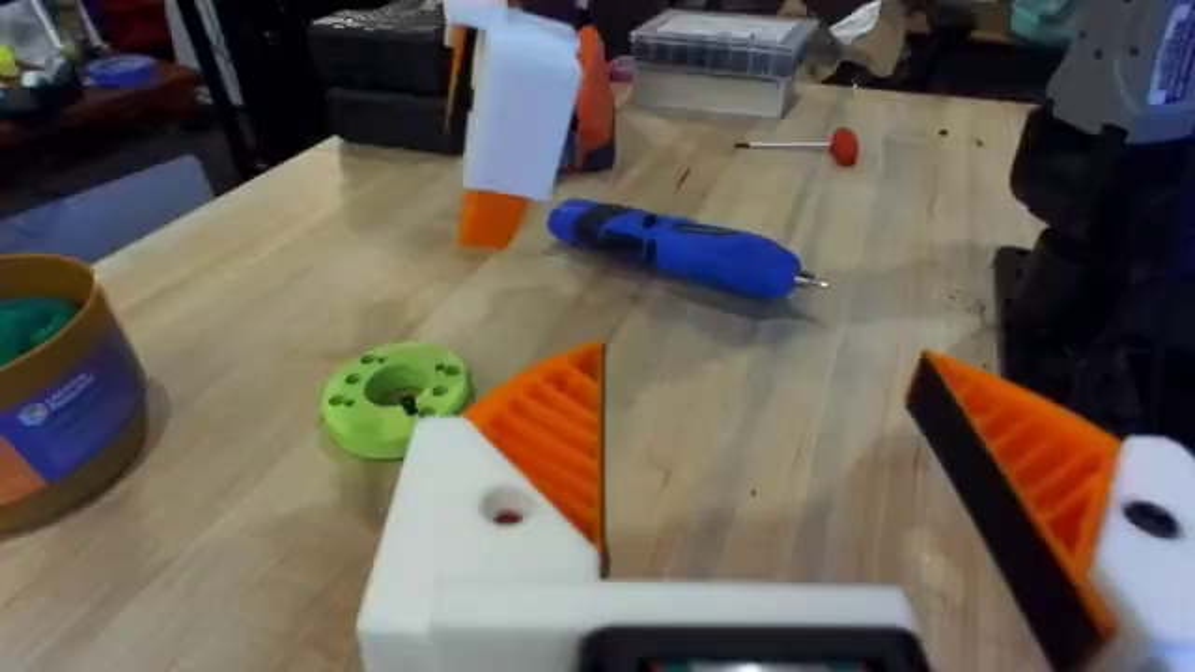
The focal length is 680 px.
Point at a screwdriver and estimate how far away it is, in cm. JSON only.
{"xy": [729, 260], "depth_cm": 48.4}
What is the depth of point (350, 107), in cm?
73.5
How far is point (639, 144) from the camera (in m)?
0.75
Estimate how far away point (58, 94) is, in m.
1.17
